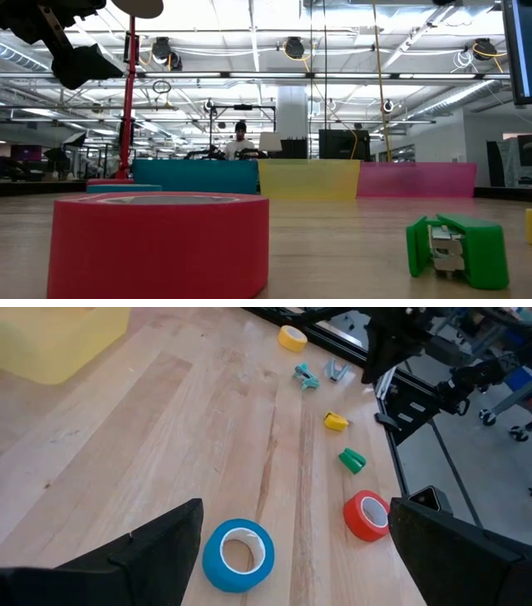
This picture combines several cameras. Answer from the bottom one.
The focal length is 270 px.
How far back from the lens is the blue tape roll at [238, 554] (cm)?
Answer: Maybe 25.7cm.
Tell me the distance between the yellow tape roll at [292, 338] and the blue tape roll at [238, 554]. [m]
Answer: It's about 0.459m.
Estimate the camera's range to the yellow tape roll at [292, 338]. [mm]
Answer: I'd estimate 553mm.
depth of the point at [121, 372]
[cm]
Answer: Depth: 34.1cm.
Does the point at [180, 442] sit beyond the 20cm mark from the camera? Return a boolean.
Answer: true
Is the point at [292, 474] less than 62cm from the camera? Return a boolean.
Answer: true
